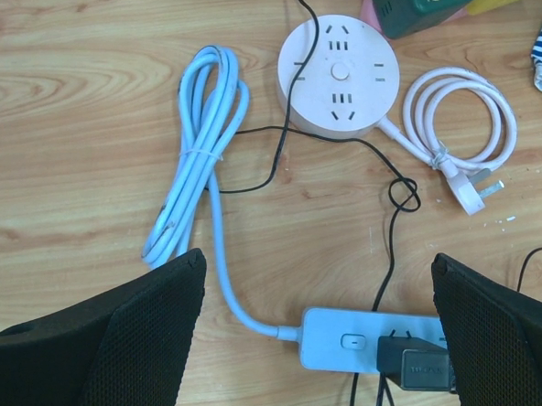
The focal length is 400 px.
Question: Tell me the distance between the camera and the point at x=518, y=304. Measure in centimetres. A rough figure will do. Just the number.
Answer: 9

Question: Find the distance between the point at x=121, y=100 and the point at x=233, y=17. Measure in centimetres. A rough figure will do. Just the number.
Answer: 12

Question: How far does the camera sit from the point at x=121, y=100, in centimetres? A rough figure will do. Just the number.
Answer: 34

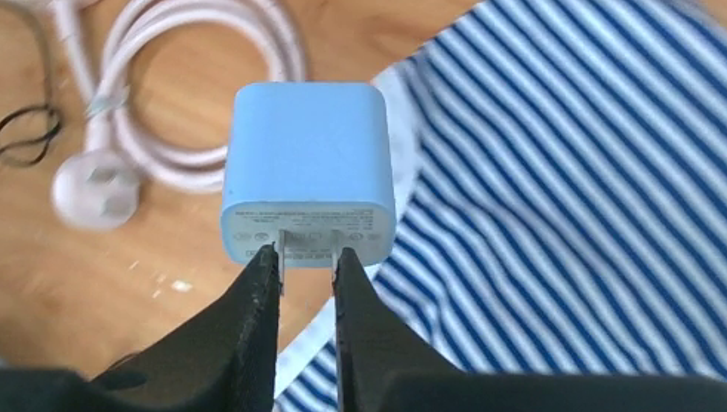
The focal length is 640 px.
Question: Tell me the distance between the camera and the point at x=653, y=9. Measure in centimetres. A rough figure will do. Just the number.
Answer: 24

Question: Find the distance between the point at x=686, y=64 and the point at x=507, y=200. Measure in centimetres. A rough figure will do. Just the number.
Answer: 9

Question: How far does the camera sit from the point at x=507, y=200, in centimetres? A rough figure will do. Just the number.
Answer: 28

